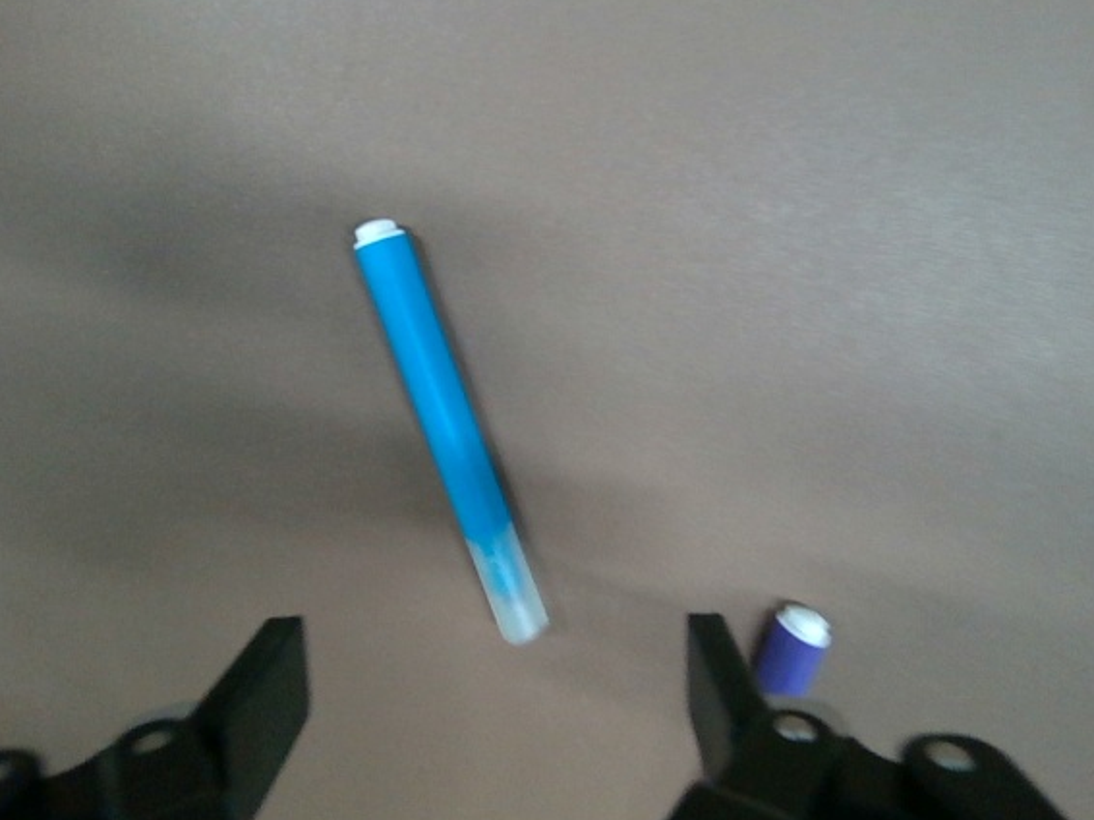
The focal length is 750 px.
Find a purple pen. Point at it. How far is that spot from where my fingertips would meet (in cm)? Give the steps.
Where the fingertips would meet: at (496, 637), depth: about 16.4 cm
Purple pen: at (791, 646), depth: about 22.2 cm
Forward = object depth - fingertip depth = 22.2 - 16.4 = 5.8 cm
Right of the fingertips: about 8.4 cm
Down from the fingertips: about 2.4 cm
Total distance = sqrt(forward^2 + right^2 + down^2) = sqrt(5.8^2 + 8.4^2 + 2.4^2) = 10.5 cm
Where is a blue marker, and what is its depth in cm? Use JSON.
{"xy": [447, 430], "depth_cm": 21.5}
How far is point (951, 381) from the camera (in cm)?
21.8
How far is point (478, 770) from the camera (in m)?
0.247
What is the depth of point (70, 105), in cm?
22.1
